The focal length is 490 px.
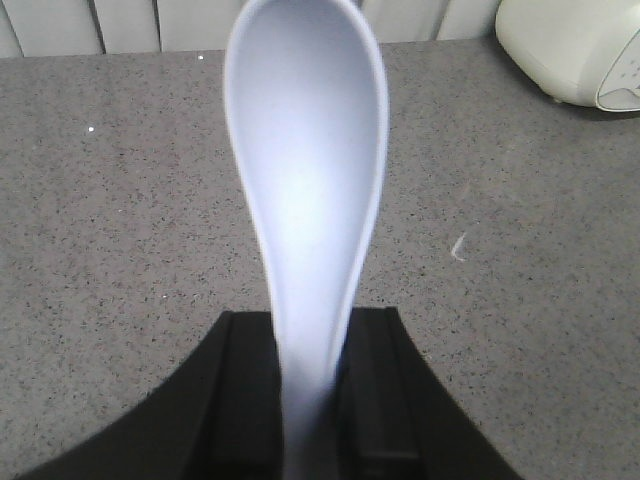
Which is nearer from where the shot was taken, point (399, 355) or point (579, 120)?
point (399, 355)

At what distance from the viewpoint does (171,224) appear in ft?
1.40

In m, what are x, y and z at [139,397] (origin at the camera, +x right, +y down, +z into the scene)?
(-0.115, 0.120, 0.336)

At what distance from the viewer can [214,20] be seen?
56.4cm

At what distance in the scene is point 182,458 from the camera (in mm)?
65

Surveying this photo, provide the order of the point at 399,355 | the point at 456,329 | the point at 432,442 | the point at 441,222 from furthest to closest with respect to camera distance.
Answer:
the point at 441,222
the point at 456,329
the point at 399,355
the point at 432,442

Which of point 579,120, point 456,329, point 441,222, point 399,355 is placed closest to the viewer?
point 399,355

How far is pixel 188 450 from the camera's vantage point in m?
0.07

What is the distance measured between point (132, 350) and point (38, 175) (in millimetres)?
196

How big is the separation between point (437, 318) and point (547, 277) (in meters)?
0.12

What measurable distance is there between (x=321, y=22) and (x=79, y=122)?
17.76 inches

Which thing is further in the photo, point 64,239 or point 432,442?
point 64,239

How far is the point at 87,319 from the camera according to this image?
1.198 feet

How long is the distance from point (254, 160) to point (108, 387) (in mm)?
284

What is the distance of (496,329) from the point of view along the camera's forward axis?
403mm

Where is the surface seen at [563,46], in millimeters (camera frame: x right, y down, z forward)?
(279, -190, 546)

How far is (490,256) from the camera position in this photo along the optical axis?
17.68 inches

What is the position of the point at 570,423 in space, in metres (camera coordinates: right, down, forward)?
(0.190, 0.148, 0.362)

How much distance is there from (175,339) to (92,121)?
25.5 centimetres

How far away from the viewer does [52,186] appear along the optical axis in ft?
1.44

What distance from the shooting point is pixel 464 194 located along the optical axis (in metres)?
0.49

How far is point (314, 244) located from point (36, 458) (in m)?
0.29
